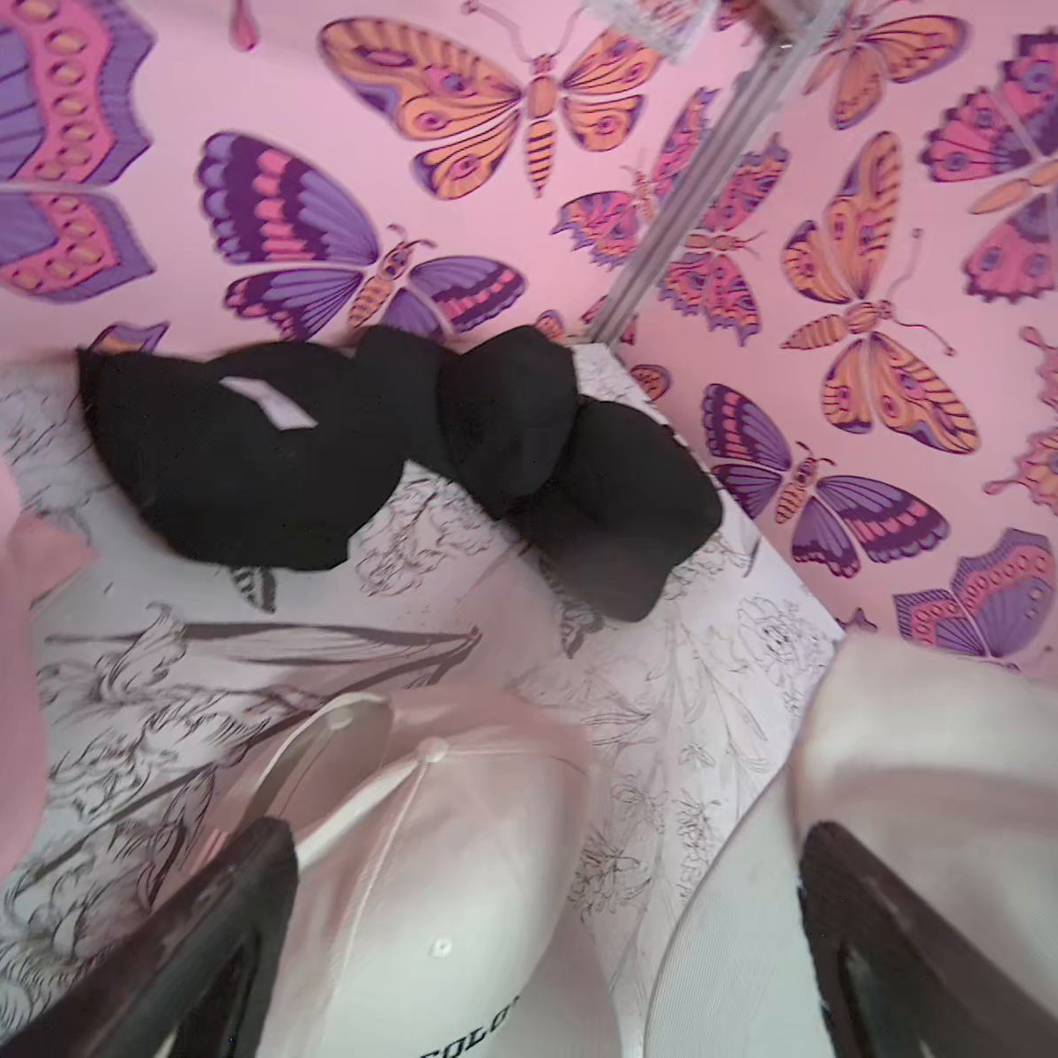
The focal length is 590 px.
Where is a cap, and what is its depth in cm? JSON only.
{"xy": [248, 446], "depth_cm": 35.6}
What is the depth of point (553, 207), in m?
0.638
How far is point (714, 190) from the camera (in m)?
0.748
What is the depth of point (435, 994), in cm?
22.0
